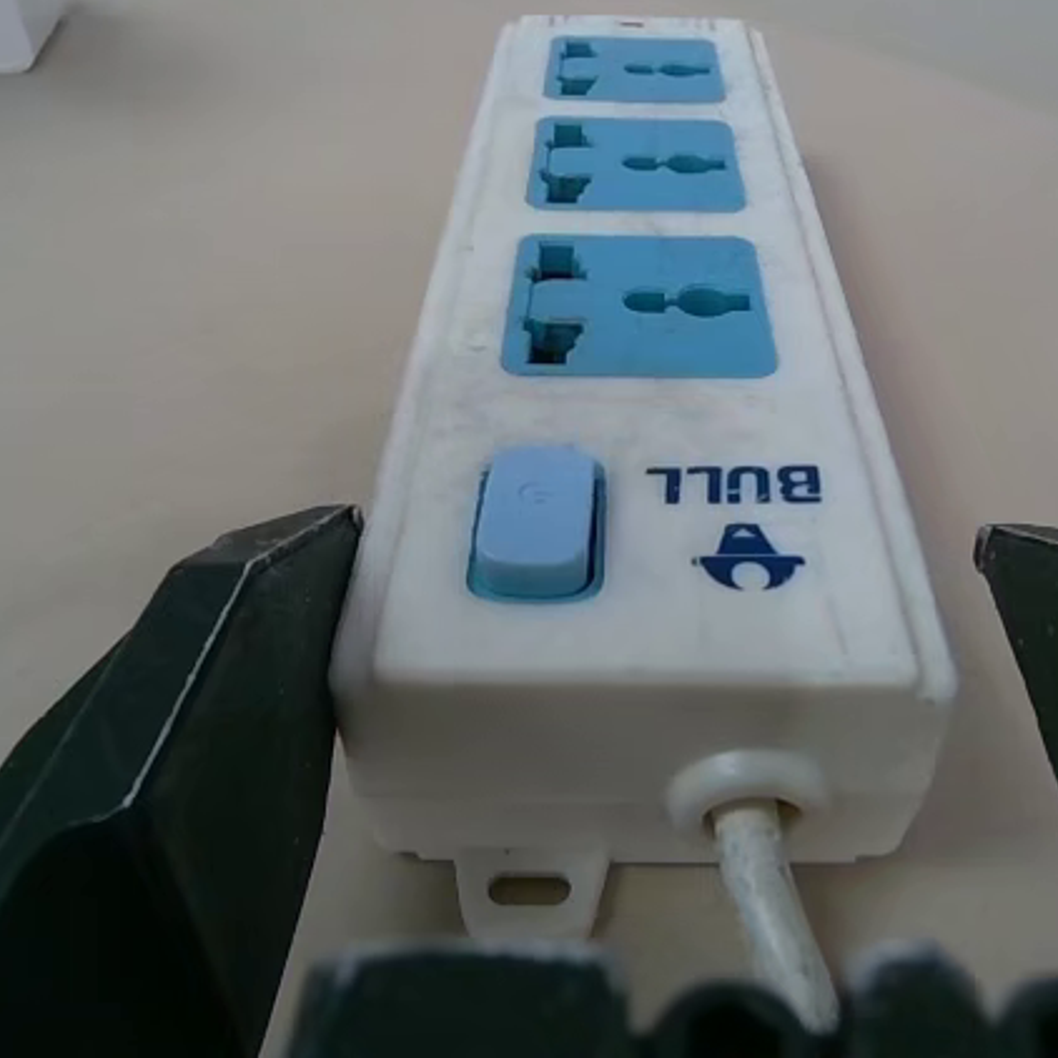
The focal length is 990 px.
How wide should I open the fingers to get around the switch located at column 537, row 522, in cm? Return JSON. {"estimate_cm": 1.2}
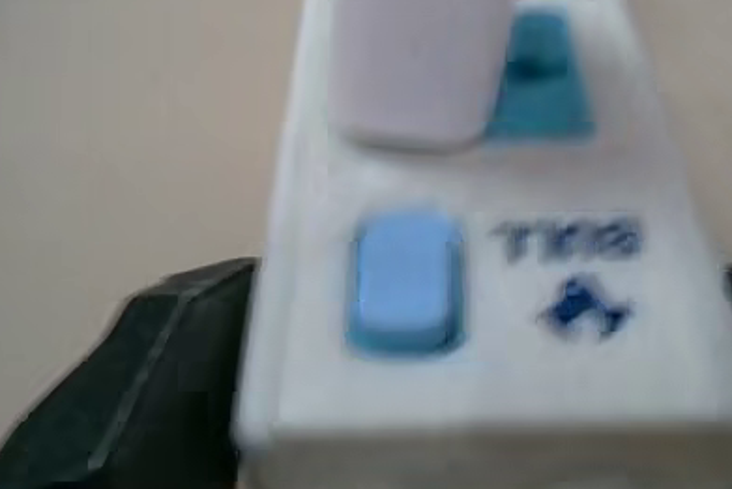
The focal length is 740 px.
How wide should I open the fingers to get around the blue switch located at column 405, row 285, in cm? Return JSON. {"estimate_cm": 1.3}
